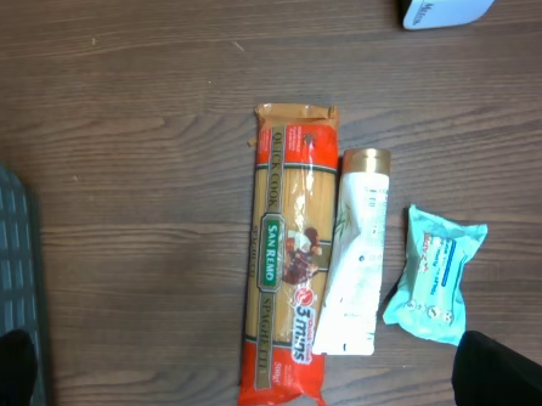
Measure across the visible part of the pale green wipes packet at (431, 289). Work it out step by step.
Physical span: about 12.4 cm
Edges: (420, 337), (448, 222)
Span in the image = sqrt((448 - 420)^2 + (337 - 222)^2) = 118 px
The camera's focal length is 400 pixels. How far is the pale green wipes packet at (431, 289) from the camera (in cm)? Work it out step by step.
Depth = focal length * physical span / span in the image = 400 * 12.4 / 118 = 42.0 cm
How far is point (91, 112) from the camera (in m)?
0.46
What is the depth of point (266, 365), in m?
0.39
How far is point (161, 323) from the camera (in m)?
0.44
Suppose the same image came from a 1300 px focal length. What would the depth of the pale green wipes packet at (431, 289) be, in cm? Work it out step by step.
Depth = focal length * physical span / span in the image = 1300 * 12.4 / 118 = 136.6 cm
